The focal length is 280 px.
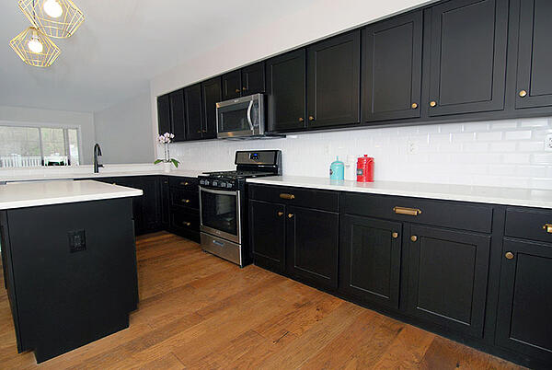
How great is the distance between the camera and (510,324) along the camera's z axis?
4.98ft

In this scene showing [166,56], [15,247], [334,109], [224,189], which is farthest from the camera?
[166,56]

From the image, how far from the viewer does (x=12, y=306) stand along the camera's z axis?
157 cm

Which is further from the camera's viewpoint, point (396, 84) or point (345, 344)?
point (396, 84)

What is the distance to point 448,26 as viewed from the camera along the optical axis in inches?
72.4

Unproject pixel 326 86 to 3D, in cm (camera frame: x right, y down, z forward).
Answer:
(44, -87, 251)

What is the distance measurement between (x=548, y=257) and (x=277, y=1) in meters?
2.66

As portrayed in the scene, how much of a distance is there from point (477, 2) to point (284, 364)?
2.41m

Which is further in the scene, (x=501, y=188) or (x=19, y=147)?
(x=19, y=147)

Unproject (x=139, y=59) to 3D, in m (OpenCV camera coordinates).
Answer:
(-1.96, -1.80, 4.08)

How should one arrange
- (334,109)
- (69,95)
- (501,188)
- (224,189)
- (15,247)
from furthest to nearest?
(69,95)
(224,189)
(334,109)
(501,188)
(15,247)

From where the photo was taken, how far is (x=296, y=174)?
3.20 m

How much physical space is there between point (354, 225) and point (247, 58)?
2.22 m

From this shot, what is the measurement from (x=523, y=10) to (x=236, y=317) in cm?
257

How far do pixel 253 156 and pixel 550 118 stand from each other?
2630 mm

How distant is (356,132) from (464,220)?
130cm

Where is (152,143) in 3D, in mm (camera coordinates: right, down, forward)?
(-2488, -842, 5727)

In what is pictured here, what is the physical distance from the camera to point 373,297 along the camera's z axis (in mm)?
2023

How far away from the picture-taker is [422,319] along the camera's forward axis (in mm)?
1827

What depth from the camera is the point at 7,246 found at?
147cm

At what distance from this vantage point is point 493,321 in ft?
5.13

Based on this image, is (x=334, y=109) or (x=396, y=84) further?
(x=334, y=109)

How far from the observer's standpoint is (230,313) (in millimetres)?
2070
